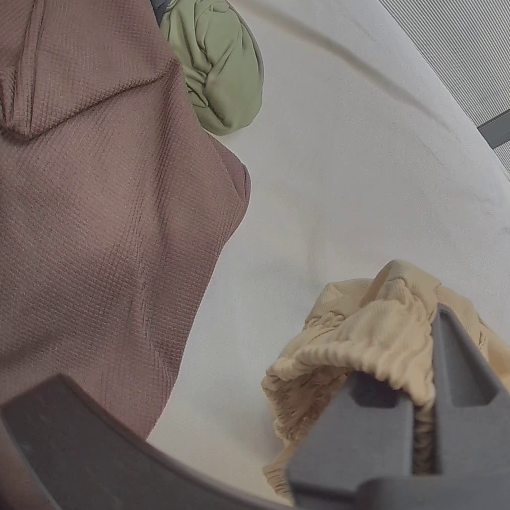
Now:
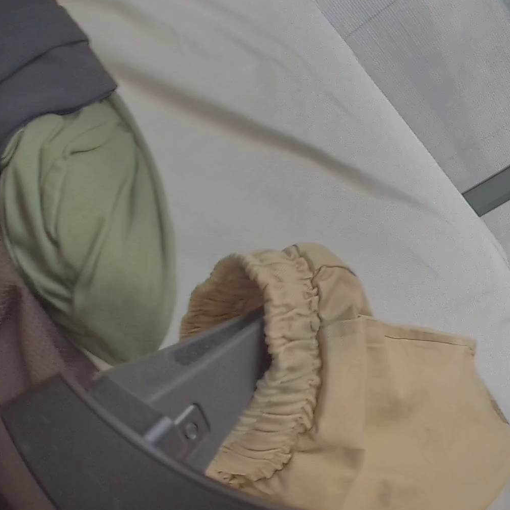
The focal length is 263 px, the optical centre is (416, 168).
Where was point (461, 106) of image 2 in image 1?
[477, 42]
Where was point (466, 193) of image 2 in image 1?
[480, 126]
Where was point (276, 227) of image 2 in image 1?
[322, 91]
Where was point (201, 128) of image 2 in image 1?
[270, 25]
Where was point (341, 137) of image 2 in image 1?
[366, 50]
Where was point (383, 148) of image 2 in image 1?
[401, 67]
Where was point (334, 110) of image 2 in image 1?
[360, 31]
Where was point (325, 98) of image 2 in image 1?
[352, 21]
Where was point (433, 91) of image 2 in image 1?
[450, 27]
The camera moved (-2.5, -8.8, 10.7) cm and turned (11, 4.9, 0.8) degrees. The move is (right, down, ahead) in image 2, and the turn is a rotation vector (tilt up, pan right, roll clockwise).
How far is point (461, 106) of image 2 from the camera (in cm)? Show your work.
Same point in image 1: (477, 42)
Lens distortion: too large to triangulate
Depth by eye ≈ 117.3 cm
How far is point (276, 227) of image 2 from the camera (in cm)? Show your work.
Same point in image 1: (322, 91)
Lens distortion: too large to triangulate
Depth by eye ≈ 21.6 cm
